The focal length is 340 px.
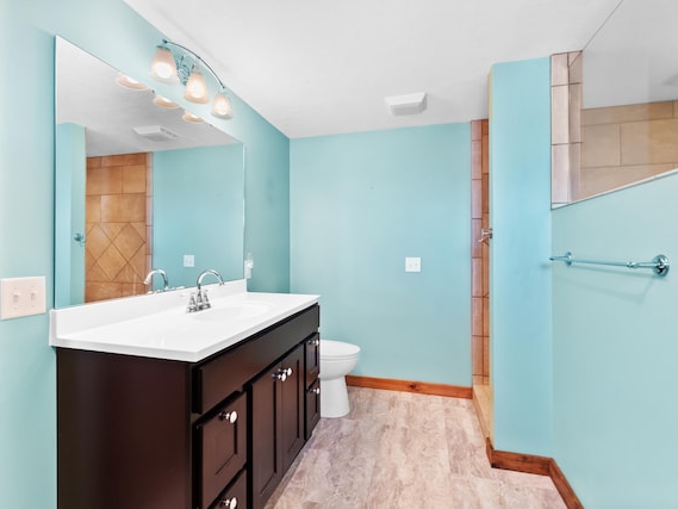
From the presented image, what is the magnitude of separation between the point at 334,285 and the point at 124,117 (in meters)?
2.00

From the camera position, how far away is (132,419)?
1054mm

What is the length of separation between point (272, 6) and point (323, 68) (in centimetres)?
55

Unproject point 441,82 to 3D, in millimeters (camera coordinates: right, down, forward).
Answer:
(632, -1065, 2153)

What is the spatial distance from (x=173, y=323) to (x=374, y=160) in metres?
2.13

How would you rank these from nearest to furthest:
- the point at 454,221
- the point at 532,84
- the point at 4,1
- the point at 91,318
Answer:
the point at 4,1 < the point at 91,318 < the point at 532,84 < the point at 454,221

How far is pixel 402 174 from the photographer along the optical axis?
2.88 m

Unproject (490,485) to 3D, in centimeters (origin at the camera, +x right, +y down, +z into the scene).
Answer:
(76, 116, 176)

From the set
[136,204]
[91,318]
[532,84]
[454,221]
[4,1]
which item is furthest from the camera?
[454,221]

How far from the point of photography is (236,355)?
1237 millimetres

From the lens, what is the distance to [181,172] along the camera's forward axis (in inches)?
71.9

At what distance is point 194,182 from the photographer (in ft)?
6.27

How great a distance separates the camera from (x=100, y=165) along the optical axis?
137 cm

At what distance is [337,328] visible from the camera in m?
3.02

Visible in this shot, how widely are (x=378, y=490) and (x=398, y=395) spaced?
1157 millimetres

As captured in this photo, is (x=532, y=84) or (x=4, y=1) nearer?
(x=4, y=1)

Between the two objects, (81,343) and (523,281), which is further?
(523,281)

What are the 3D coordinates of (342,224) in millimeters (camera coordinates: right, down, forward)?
(27, -262, 3012)

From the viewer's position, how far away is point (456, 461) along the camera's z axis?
1946mm

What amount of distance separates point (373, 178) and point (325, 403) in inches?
71.6

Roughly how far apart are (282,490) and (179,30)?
224 centimetres

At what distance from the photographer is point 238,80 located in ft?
6.71

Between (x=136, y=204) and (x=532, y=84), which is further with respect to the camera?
(x=532, y=84)
